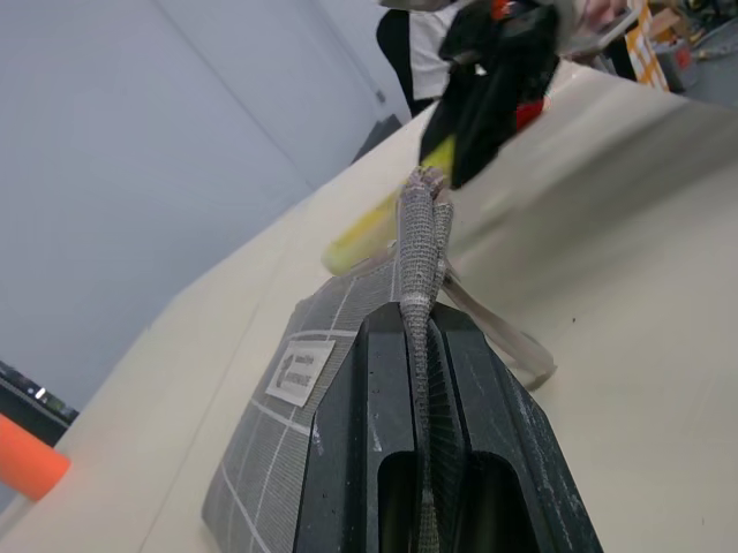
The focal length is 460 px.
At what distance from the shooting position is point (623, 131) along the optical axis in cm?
27.2

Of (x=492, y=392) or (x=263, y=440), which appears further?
(x=263, y=440)

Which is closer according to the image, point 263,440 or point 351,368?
point 351,368

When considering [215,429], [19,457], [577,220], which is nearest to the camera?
[577,220]

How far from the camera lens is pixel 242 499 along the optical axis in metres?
0.184

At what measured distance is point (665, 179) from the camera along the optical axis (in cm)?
21.6

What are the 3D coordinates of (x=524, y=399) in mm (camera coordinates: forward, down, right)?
(70, 19, 24)

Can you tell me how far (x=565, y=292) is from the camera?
203mm

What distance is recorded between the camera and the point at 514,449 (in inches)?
2.40

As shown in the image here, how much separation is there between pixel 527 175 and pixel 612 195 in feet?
0.282

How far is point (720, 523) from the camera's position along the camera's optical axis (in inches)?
4.20

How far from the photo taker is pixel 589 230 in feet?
0.734

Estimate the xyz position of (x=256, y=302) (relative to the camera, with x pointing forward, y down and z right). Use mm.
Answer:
(510, 28, -126)

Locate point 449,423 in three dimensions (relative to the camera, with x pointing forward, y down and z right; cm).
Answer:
(6.6, 2.1, 1.2)

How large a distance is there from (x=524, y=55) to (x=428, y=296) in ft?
0.528

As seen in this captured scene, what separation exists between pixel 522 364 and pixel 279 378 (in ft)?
0.326

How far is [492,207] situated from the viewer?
0.308 m

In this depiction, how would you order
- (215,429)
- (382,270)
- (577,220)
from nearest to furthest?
(382,270), (577,220), (215,429)

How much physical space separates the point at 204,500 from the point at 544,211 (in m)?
0.256

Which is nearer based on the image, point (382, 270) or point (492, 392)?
point (492, 392)

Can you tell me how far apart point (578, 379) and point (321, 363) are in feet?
0.303

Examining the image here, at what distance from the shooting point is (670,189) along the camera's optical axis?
20.9cm

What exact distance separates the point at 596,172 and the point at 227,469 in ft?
0.830
